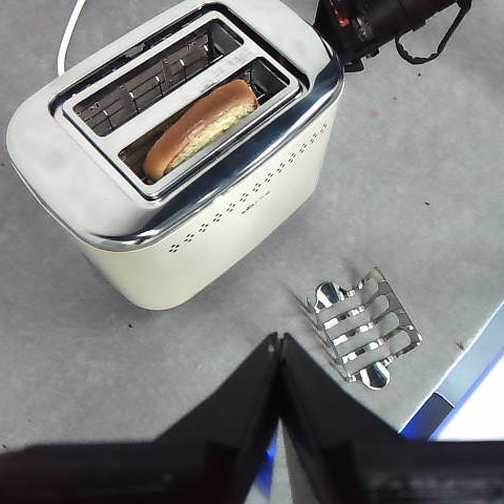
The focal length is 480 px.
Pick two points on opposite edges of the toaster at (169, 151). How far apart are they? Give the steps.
Real size ~ 24.5 cm
Edges: (67, 231), (318, 35)
Apparent size = sqrt((318 - 67)**2 + (231 - 35)**2) = 318 px
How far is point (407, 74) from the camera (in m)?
0.611
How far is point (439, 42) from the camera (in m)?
0.634
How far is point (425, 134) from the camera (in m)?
0.578
